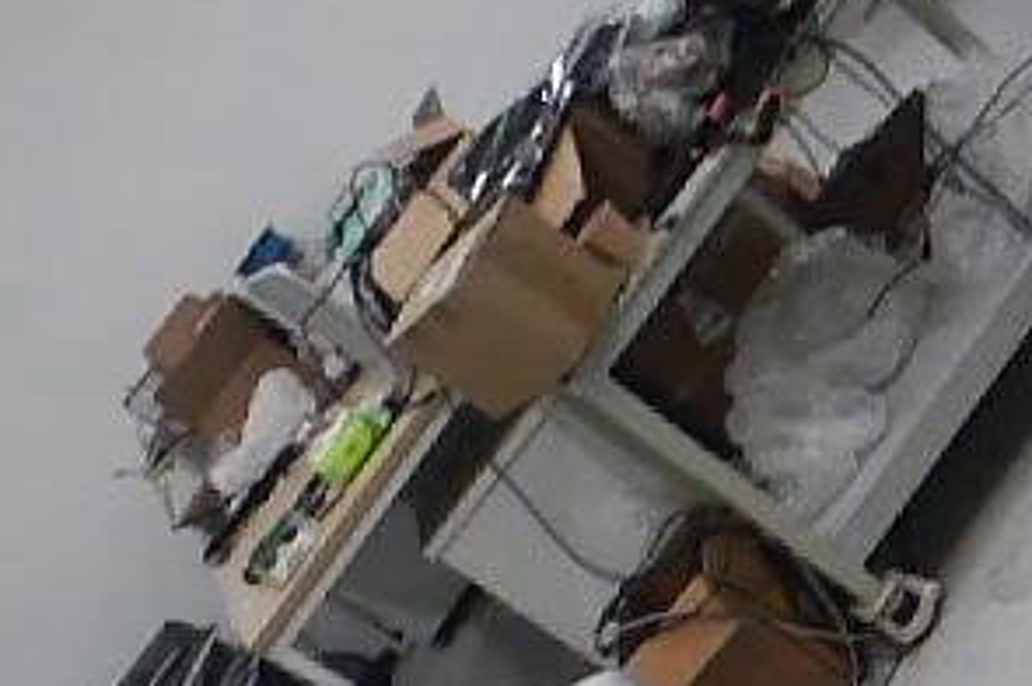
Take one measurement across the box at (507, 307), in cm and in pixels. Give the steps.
True span ≈ 27.3 cm
Edges: (454, 387), (559, 233)
Apparent span = √((559 - 454)² + (387 - 233)²) = 186 px
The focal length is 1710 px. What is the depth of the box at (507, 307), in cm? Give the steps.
Distance from the camera = focal length · true span / apparent span = 1710 · 27.3 / 186 = 251.0 cm
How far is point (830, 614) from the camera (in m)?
2.759
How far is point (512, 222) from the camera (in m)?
2.418
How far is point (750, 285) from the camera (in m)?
3.093
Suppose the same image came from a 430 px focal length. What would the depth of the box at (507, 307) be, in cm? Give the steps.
Distance from the camera = focal length · true span / apparent span = 430 · 27.3 / 186 = 63.1 cm
